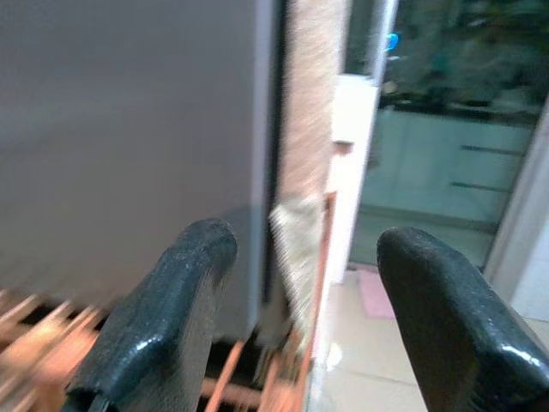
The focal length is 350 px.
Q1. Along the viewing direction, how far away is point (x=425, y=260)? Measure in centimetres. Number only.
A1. 7.6

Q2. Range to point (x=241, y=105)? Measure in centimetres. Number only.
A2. 22.7

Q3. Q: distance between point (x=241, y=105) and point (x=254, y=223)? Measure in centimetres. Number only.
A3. 8.9

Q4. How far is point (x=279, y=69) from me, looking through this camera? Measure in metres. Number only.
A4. 0.214

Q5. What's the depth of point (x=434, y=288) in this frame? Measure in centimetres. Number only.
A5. 7.0

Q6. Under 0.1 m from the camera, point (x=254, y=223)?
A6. No

